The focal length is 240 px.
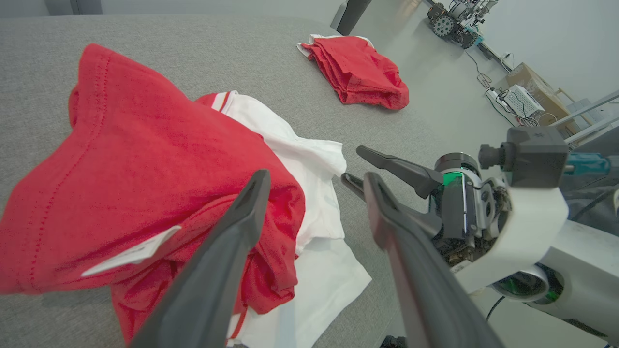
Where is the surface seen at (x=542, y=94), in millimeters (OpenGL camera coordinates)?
(2097, 648, -2010)

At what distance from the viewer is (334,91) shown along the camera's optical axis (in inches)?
14.25

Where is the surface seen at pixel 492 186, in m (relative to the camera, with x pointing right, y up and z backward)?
(0.130, -0.015, -0.163)

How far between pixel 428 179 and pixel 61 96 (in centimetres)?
30.9

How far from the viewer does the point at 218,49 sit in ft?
0.983

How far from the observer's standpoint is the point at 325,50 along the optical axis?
366mm

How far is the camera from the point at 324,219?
202mm

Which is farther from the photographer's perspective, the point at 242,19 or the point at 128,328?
the point at 242,19

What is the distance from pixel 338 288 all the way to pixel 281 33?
0.394m

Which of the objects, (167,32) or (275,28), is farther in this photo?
(275,28)

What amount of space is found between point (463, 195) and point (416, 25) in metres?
2.689

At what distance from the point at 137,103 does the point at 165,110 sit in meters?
0.015

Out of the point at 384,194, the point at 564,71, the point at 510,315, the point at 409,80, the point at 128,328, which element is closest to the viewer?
the point at 384,194

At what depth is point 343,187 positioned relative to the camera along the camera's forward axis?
26.3cm

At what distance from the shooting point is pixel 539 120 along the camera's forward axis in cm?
200.1

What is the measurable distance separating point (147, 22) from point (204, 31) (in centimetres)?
6.8

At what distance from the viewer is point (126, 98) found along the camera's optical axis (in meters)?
0.125

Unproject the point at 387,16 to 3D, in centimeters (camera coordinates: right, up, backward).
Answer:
(70.8, 134.6, -207.5)

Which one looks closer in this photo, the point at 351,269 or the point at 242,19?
the point at 351,269

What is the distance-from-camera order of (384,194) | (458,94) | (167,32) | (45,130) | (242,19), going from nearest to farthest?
(384,194) → (45,130) → (167,32) → (242,19) → (458,94)

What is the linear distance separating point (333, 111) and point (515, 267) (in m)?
0.255

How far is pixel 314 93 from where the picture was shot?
1.094 feet

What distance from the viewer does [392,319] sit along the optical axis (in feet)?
0.761
